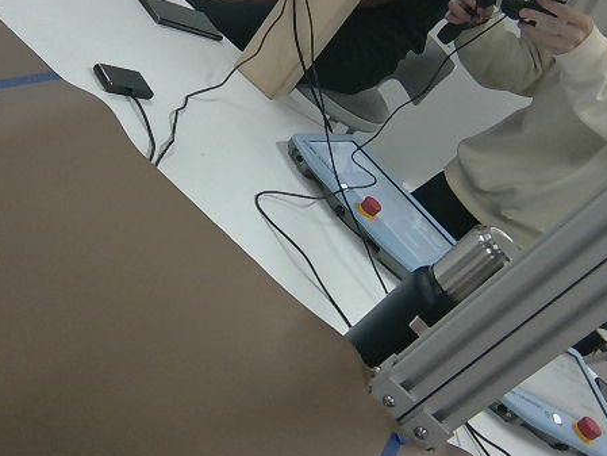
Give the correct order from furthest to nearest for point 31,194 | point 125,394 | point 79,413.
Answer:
point 31,194, point 125,394, point 79,413

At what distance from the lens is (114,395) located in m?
0.334

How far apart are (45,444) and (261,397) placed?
154mm

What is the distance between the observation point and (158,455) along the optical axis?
327 millimetres

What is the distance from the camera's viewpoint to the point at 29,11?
0.758m

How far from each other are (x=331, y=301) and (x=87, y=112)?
370 mm

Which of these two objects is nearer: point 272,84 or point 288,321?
point 288,321

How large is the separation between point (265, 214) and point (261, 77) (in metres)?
0.347

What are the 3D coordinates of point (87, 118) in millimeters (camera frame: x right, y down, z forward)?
(-177, -90, 500)

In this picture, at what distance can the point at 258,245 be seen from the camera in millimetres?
733

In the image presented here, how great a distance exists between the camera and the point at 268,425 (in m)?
0.398

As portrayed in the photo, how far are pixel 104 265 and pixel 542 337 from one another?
29.2 centimetres

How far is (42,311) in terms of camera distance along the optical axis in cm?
33.9

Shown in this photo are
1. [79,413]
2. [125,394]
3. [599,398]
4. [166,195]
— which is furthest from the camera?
[599,398]

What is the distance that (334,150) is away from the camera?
1001 millimetres

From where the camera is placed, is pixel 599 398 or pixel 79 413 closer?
pixel 79 413

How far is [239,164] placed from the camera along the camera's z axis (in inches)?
33.07

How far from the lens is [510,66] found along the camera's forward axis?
1.120 meters

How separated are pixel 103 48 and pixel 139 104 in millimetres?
118

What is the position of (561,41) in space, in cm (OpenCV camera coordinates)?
(38.9, -28.3, 97.0)

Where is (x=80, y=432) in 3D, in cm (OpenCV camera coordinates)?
(-11.0, 10.1, 30.5)

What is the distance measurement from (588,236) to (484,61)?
779mm

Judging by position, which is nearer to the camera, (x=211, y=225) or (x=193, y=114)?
(x=211, y=225)
